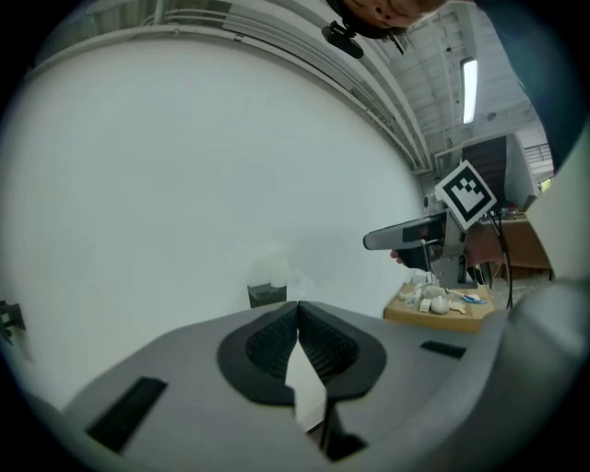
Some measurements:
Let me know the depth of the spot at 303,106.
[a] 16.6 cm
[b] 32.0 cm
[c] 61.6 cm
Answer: [c] 61.6 cm
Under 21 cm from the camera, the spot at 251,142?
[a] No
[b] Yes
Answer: [a] No
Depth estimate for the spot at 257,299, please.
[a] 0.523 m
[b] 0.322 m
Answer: [b] 0.322 m
